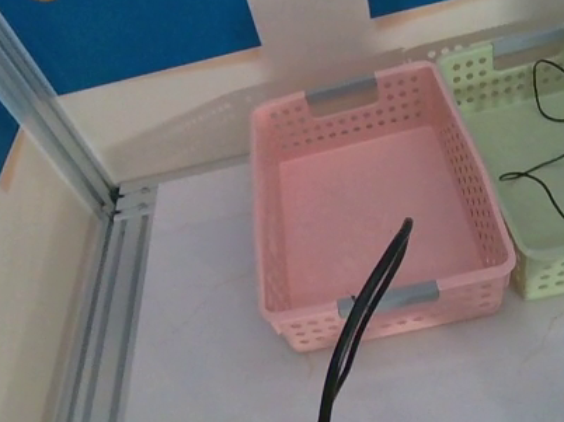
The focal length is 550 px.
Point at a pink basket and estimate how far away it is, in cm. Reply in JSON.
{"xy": [271, 212], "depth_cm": 57.0}
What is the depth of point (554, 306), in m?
0.487
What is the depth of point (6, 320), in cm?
54.1
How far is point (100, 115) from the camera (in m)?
0.672
